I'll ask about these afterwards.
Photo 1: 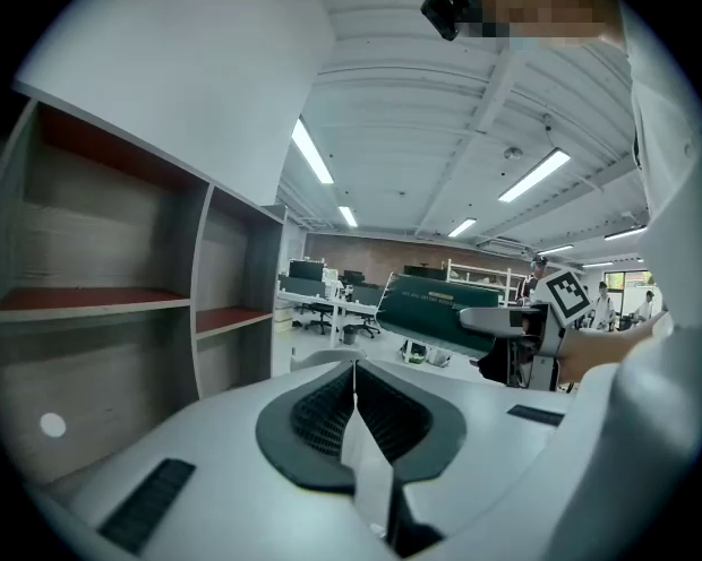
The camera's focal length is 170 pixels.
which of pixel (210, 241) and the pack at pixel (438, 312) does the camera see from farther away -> Pixel (210, 241).
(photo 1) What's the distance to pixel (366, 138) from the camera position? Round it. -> 1.8 m.
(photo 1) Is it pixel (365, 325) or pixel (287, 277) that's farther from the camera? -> Pixel (365, 325).
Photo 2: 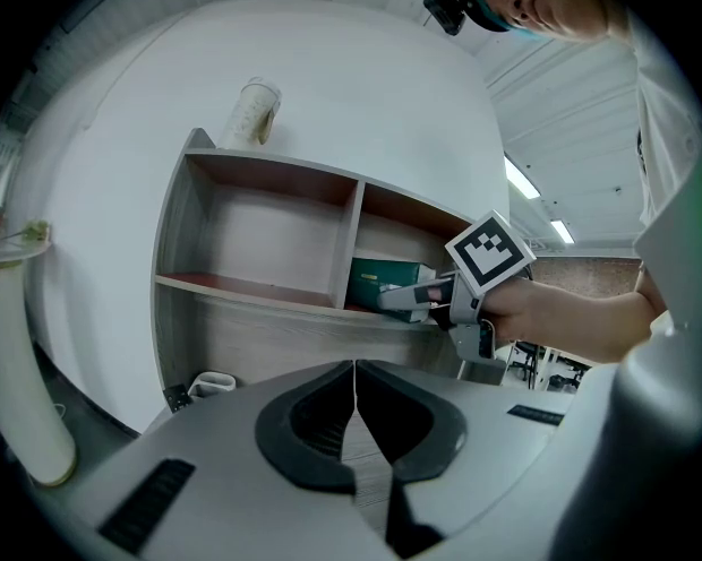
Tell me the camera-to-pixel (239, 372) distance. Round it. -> 0.3 m.
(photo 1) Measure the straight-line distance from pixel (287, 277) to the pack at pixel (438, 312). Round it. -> 2.6 m.
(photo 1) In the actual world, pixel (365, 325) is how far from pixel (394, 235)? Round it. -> 2.7 m.
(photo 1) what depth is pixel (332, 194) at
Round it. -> 3.2 m.
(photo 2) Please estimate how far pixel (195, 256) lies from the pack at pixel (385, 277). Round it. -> 0.4 m.
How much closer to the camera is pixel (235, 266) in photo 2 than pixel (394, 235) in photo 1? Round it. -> 4.2 m.
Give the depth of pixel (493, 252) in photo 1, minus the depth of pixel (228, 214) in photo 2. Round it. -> 3.8 m.
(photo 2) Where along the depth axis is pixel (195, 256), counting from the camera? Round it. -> 0.3 m.
